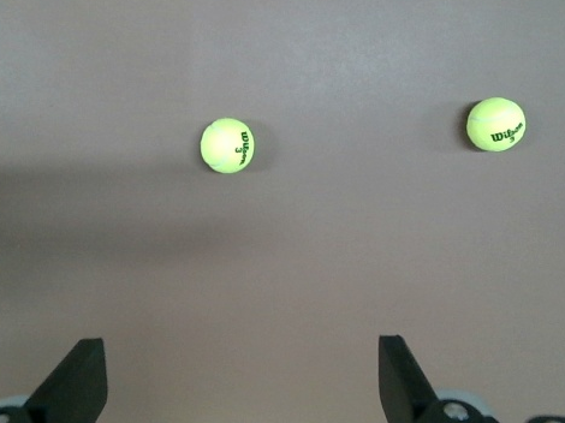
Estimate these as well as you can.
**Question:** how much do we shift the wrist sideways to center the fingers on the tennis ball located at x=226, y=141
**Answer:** left: 41 mm

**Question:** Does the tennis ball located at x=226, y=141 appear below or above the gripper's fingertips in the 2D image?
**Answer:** above

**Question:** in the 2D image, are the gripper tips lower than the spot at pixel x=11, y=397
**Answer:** no

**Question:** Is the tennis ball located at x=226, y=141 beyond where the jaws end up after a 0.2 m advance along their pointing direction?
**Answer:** yes

